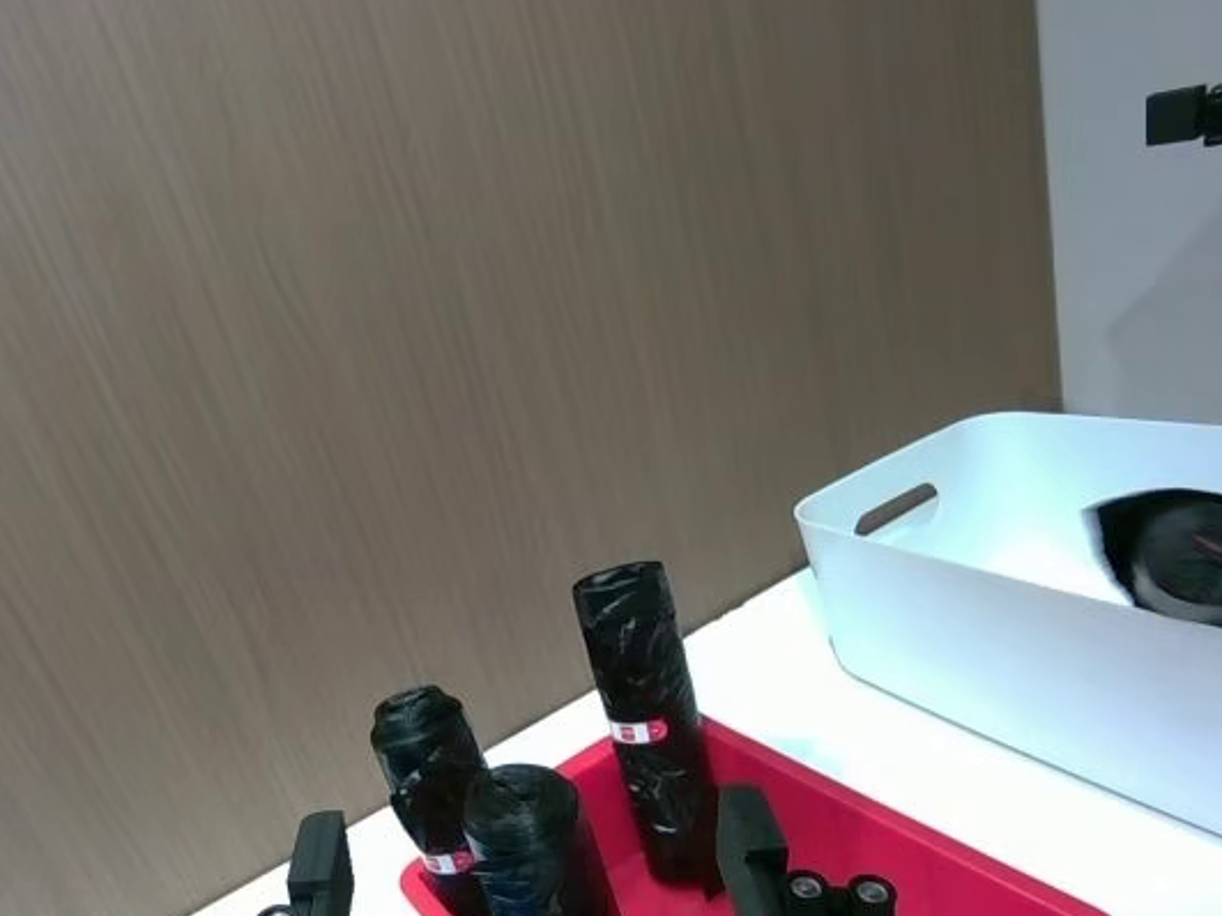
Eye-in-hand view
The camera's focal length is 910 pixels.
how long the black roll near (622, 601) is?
I make the black roll near (622, 601) about 16.3 cm.
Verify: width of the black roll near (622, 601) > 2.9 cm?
Yep
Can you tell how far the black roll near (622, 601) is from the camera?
About 42.4 cm.
